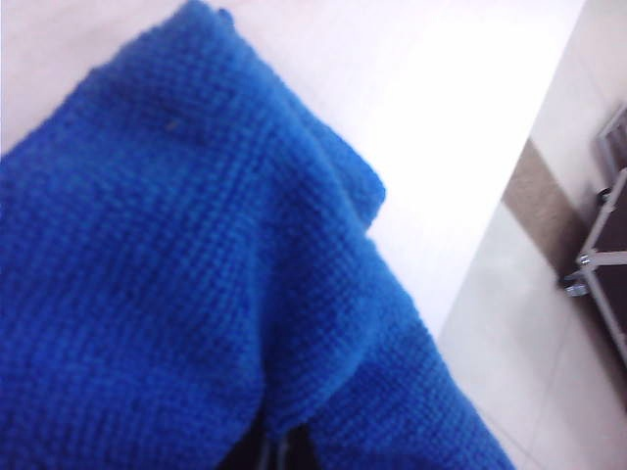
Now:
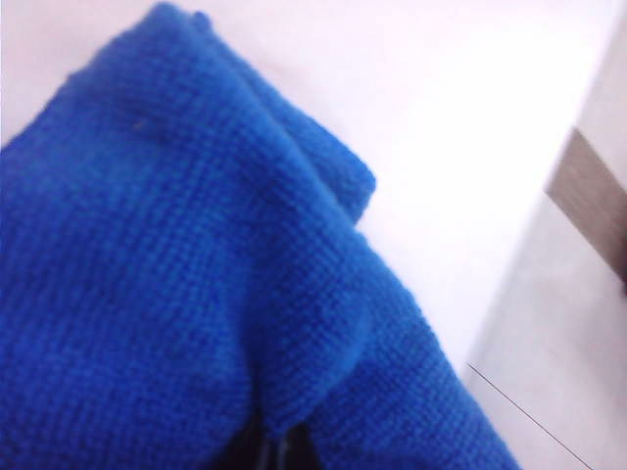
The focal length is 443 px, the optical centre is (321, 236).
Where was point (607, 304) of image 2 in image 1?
[544, 295]
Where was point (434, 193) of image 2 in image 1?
[436, 141]
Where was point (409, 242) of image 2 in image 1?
[414, 185]
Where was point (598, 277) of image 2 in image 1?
[536, 270]
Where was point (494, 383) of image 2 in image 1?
hidden
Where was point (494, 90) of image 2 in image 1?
[488, 52]
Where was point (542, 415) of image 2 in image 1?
[483, 399]
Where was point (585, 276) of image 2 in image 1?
[525, 269]
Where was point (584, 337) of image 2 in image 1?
[523, 326]
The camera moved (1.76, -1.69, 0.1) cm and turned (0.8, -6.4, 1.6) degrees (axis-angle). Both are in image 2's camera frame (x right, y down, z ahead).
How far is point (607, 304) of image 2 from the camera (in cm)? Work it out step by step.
Same point in image 1: (544, 295)
Lens distortion: small
With the camera's turn undone = (544, 295) rotated by (-0.8, 6.4, -1.6) degrees = (612, 298)
Shift in y = 298 - 304 = -6 px, too small to triangulate
Depth by eye ≈ 142.7 cm
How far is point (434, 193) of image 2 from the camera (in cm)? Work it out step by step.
Same point in image 1: (436, 141)
Lens distortion: small
With the camera's turn undone = (436, 141) rotated by (-0.8, 6.4, -1.6) degrees = (487, 140)
Shift in x = 487 - 434 = 53 px
Pixels from centre = 487 - 321 = 166 px
Depth = (focal length · move right - pixels from centre · move ahead) / shift = (443 · 1.76 - 166 · 0.1) / 53 = (779.68 - 16.6) / 53 = 763.08 / 53 = 14.4 cm
